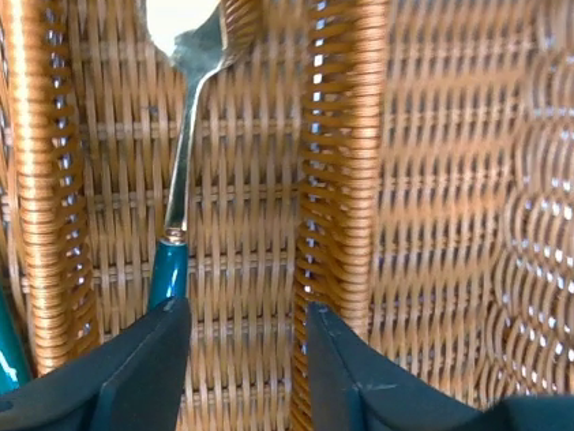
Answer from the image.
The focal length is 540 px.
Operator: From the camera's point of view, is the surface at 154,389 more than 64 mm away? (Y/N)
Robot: Y
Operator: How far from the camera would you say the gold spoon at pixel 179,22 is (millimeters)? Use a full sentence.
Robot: From the viewpoint of this photo, the gold spoon at pixel 179,22 is 167 mm away.
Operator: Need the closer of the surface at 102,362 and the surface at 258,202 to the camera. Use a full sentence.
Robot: Of the surface at 102,362 and the surface at 258,202, the camera is closer to the surface at 102,362.
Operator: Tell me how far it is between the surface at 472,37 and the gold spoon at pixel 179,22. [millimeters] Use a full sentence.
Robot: The distance of the surface at 472,37 from the gold spoon at pixel 179,22 is about 109 mm.
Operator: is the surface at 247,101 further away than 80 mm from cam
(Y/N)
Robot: Y
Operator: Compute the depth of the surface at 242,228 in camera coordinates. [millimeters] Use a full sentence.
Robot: The surface at 242,228 has a depth from the camera of 200 mm.
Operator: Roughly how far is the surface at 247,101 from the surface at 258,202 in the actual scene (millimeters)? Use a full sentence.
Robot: The 3D distance between the surface at 247,101 and the surface at 258,202 comes to 36 mm.
